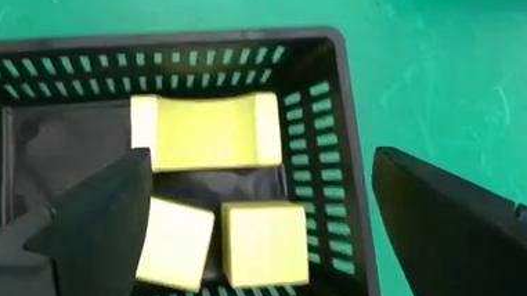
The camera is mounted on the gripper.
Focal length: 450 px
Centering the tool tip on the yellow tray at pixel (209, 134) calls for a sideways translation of 0.015 meters left.
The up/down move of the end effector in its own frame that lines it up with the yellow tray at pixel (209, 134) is 0.024 meters down.
